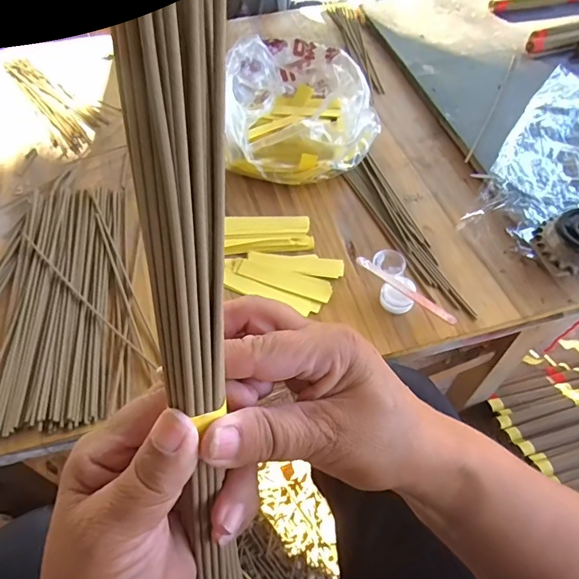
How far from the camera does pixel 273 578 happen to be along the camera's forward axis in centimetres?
70.1

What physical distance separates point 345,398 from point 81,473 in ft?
0.355

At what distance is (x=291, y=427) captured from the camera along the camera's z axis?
6.93 inches

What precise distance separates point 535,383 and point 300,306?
594mm

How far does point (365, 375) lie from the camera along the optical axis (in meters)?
0.187

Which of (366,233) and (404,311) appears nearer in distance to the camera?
(404,311)

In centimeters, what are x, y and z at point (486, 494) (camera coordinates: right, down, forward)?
(9.1, 9.5, 20.5)

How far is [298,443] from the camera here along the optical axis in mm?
175

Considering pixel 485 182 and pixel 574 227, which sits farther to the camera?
pixel 485 182

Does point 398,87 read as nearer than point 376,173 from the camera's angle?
No

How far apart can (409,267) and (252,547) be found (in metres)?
0.536

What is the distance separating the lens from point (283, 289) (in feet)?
1.658

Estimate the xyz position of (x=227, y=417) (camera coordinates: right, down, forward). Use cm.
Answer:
(-2.3, 4.8, 16.7)

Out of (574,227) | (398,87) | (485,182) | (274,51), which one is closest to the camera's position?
(574,227)

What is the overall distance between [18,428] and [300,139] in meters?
0.432

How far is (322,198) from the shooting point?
1.925ft

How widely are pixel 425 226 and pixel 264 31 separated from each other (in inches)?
22.68

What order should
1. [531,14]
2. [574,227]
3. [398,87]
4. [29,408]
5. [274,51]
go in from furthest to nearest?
[531,14] → [398,87] → [274,51] → [574,227] → [29,408]

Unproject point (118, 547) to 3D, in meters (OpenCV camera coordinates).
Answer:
(-0.060, 0.090, 0.155)

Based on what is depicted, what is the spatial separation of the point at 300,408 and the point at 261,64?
0.590 m

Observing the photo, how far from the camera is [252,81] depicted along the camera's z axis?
25.44 inches

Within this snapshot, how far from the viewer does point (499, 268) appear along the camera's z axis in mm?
517

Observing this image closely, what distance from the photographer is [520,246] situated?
52.0 centimetres
